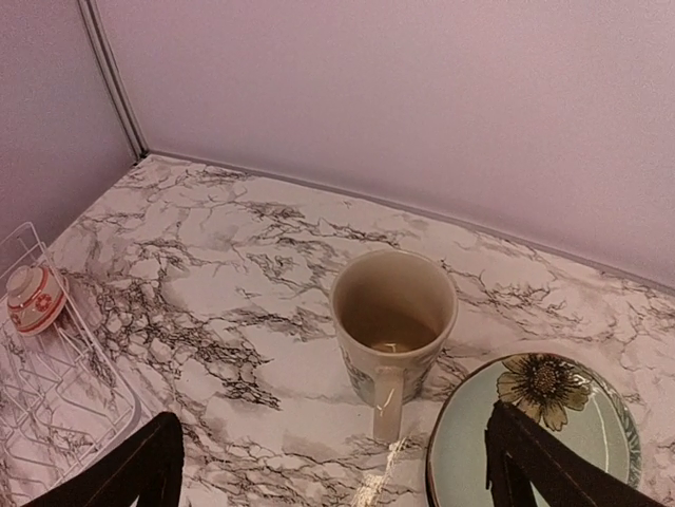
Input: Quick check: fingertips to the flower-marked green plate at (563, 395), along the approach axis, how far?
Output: The flower-marked green plate is 12.5cm ahead.
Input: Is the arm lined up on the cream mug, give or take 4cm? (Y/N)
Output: N
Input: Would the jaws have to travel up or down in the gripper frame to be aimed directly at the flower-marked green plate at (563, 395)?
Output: Move down.
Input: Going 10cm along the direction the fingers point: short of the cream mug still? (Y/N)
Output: Y
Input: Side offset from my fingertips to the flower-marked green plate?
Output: Something like 22.1cm to the right.
